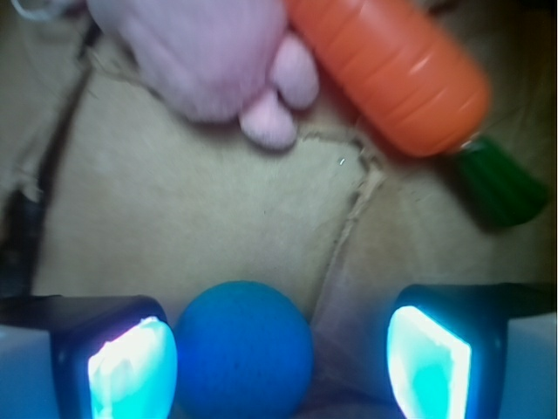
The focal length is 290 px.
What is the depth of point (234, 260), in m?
0.100
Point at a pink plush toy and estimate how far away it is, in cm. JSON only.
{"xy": [200, 51], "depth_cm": 7.0}
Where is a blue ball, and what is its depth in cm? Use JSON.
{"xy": [245, 348], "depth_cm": 7.0}
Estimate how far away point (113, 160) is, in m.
0.099
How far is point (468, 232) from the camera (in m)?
0.096
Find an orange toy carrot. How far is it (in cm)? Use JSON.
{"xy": [392, 69], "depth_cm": 6.9}
